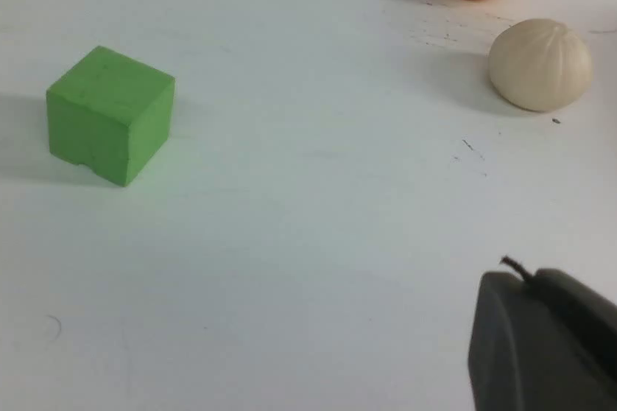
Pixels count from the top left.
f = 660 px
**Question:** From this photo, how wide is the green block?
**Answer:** Approximately 52 millimetres.

